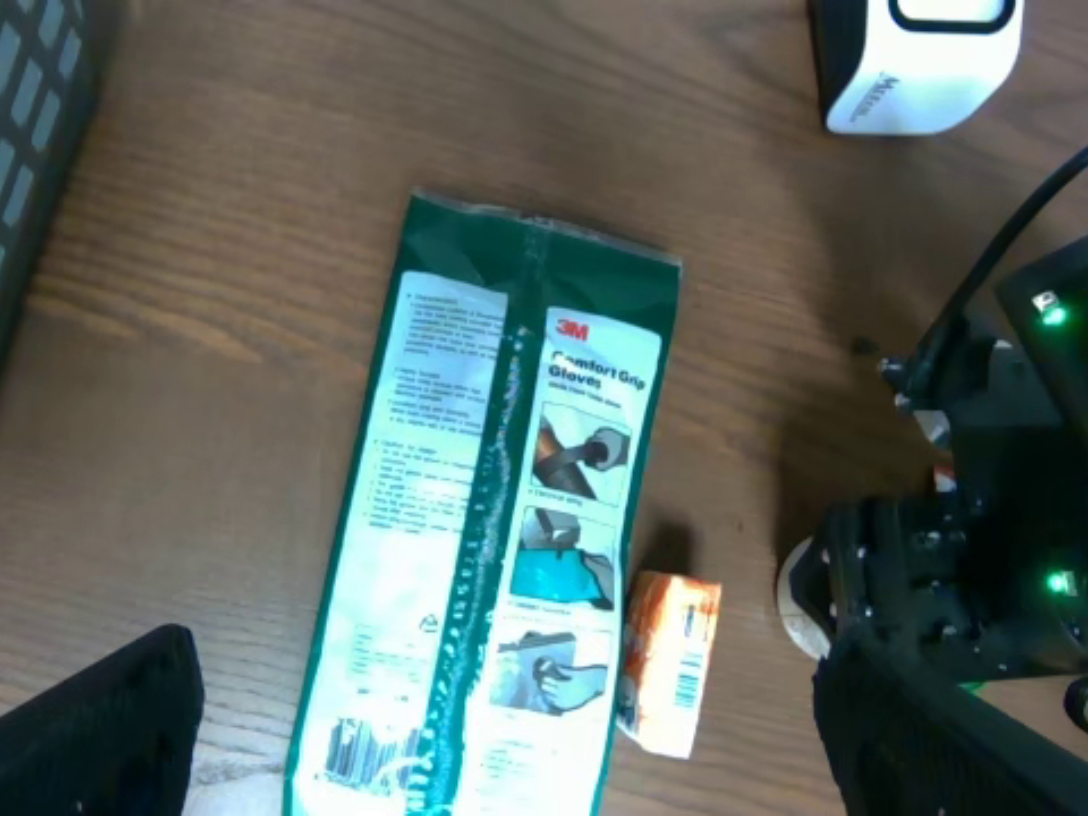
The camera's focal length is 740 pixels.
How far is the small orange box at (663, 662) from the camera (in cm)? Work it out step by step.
Actual size ~ 7.5 cm
Edges: (646, 749), (681, 576)
Size in the image = sqrt((681 - 646)**2 + (749 - 576)**2) = 177 px
Depth = focal length * actual size / size in the image = 740 * 7.5 / 177 = 31.4 cm
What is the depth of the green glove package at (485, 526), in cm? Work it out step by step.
Actual size ~ 13.1 cm
Edges: (346, 501), (626, 553)
Size in the image = sqrt((626 - 346)**2 + (553 - 501)**2) = 285 px
Depth = focal length * actual size / size in the image = 740 * 13.1 / 285 = 34.0 cm
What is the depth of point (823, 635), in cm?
34.8
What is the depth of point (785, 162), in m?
0.423
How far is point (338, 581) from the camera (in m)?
0.316
